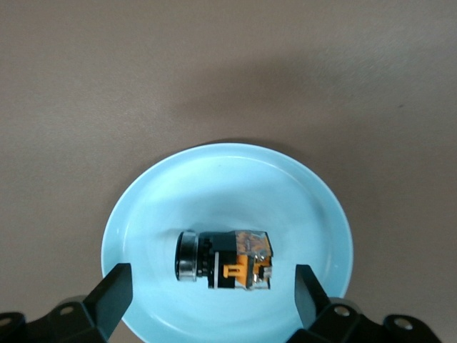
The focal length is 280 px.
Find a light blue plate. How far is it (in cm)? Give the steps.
Pixel: (226, 186)
Edge pixels: (103, 243), (351, 243)
Size in pixels = 351 - 103 = 248 px
Actual size ≈ 18.1 cm
Distance = focal length · actual size / size in pixels = 280 · 18.1 / 248 = 20.4 cm
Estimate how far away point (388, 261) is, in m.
0.232
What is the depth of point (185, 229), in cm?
21.3
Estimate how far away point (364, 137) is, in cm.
20.5
